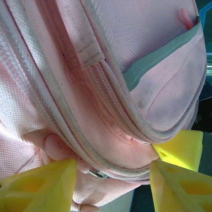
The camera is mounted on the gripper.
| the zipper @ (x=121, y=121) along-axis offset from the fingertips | 0.015 m |
